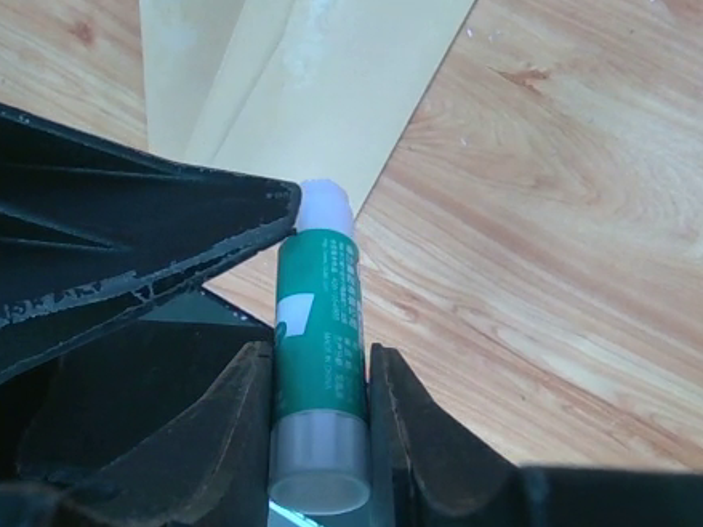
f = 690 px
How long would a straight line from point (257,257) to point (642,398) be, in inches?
9.3in
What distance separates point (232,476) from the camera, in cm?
8.4cm
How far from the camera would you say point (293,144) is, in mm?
393mm
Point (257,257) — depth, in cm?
42.9cm
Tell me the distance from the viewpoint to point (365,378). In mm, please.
138mm
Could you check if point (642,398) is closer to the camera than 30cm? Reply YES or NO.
NO
